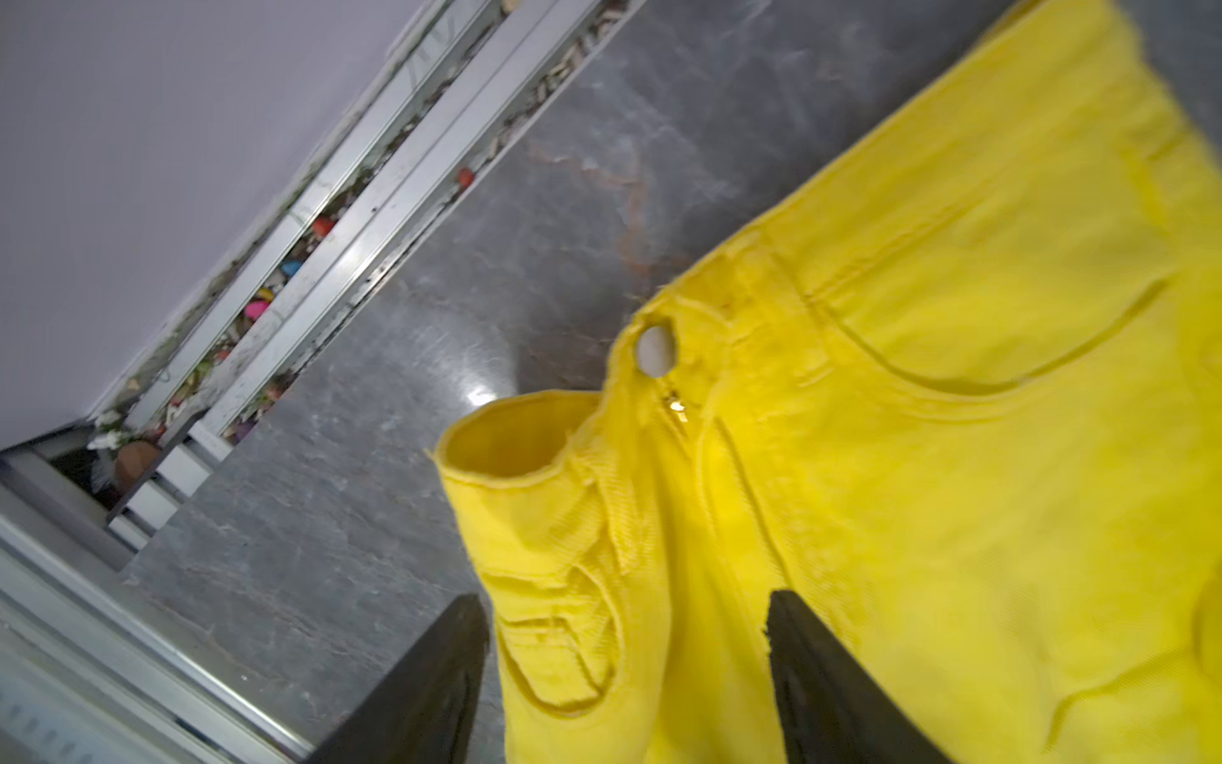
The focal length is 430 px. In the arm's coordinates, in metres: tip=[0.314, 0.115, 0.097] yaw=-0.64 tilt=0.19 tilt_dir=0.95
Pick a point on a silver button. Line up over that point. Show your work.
Silver button: pixel (655, 343)
Where the gripper would land: (614, 543)
Offset right in the picture ≈ 0.014 m
Offset up in the picture ≈ 0.044 m
Picture right, in the arm's axes = (cos(yaw), sin(yaw)) = (cos(-0.64), sin(-0.64)) = (0.802, -0.597)
Picture up, in the arm's axes = (-sin(yaw), cos(yaw)) = (0.597, 0.802)
Move = offset right × picture right + offset up × picture up = 0.014 × (0.802, -0.597) + 0.044 × (0.597, 0.802) = (0.037, 0.027) m
Goal = tip + move = (0.314, 0.115) + (0.037, 0.027) = (0.351, 0.142) m
Distance to move = √(0.037² + 0.027²) = 0.046 m
Lined up before moving (within 0.02 m)? 0.046 ≥ 0.02, so no
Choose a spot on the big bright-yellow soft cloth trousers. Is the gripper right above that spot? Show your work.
Big bright-yellow soft cloth trousers: pixel (923, 438)
Where the gripper would land: (614, 543)
Offset right in the picture ≈ 0.110 m
Offset up in the picture ≈ 0.012 m
Picture right, in the arm's axes = (cos(yaw), sin(yaw)) = (cos(-0.64), sin(-0.64)) = (0.802, -0.597)
Picture up, in the arm's axes = (-sin(yaw), cos(yaw)) = (0.597, 0.802)
Move = offset right × picture right + offset up × picture up = 0.110 × (0.802, -0.597) + 0.012 × (0.597, 0.802) = (0.095, -0.056) m
Goal = tip + move = (0.314, 0.115) + (0.095, -0.056) = (0.409, 0.059) m
Distance to move = √(0.095² + (-0.056)²) = 0.110 m
Lined up (within 0.02 m)? 0.110 ≥ 0.02, so no
